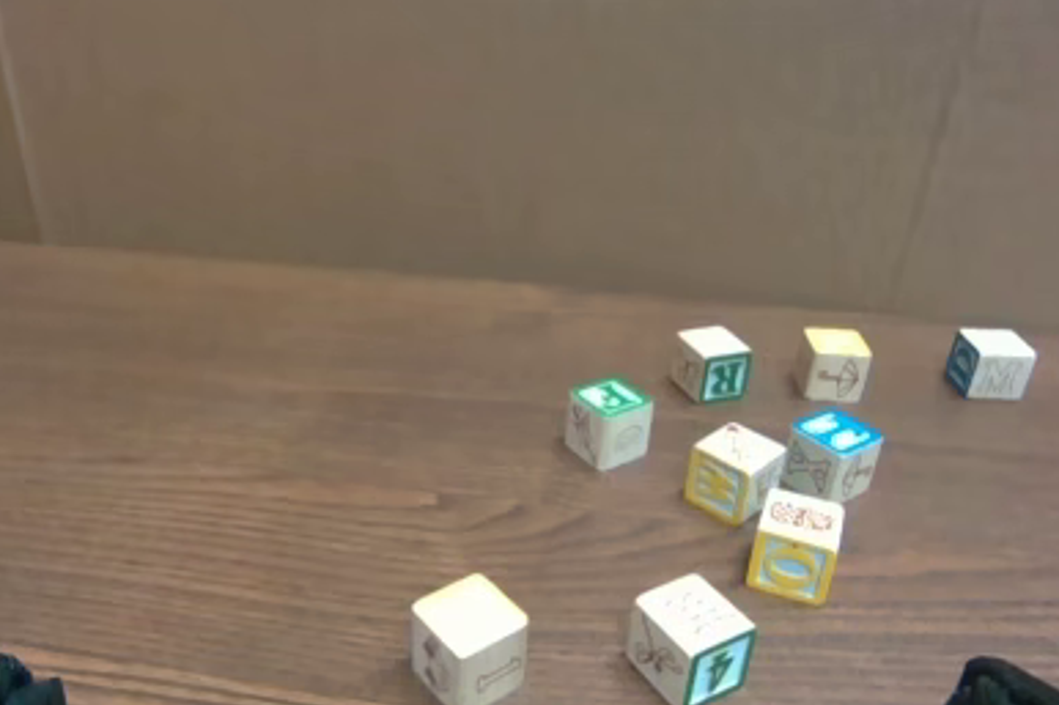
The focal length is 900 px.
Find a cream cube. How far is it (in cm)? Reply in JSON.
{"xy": [470, 643], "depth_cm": 28.8}
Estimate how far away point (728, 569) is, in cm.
36.8
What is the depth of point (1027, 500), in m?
0.41
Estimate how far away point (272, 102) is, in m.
0.62
